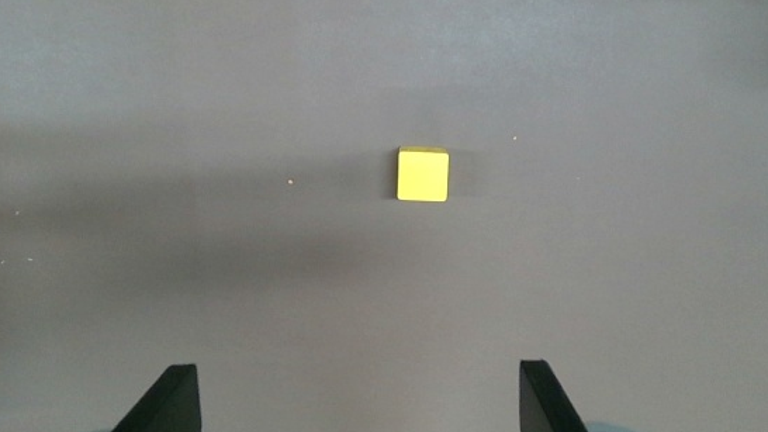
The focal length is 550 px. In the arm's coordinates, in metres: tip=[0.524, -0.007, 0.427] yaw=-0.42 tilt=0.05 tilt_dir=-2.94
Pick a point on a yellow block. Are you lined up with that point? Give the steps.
Yellow block: pixel (422, 168)
Where the gripper would land: (398, 177)
Gap right in the picture ≈ 0.025 m
Gap up in the picture ≈ 0.009 m
Picture right, in the arm's axes = (cos(yaw), sin(yaw)) = (cos(-0.42), sin(-0.42)) = (0.913, -0.408)
Picture up, in the arm's axes = (-sin(yaw), cos(yaw)) = (0.408, 0.913)
Move = gap right × picture right + gap up × picture up = 0.025 × (0.913, -0.408) + 0.009 × (0.408, 0.913) = (0.026, -0.002) m
Goal = tip + move = (0.524, -0.007) + (0.026, -0.002) = (0.550, -0.009) m
Length of the move = √(0.026² + (-0.002)²) = 0.026 m
Lined up (within 0.02 m)? 0.026 ≥ 0.02, so no
